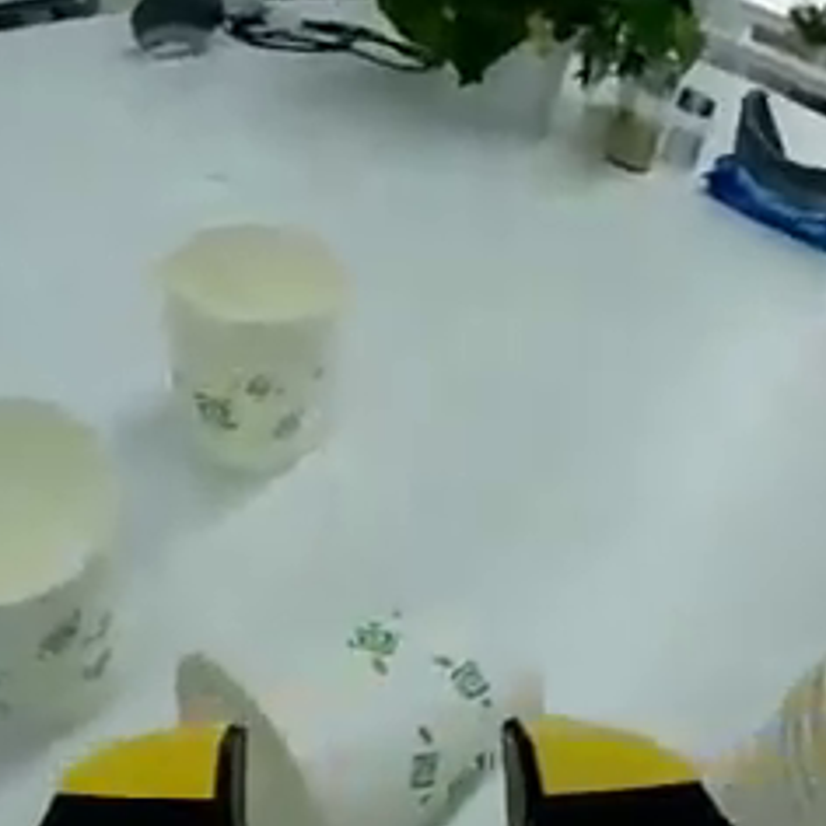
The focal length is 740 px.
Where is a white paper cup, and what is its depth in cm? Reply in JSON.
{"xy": [253, 292], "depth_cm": 26.2}
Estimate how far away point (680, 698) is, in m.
0.240
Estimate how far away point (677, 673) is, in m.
0.250
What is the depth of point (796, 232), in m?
0.669
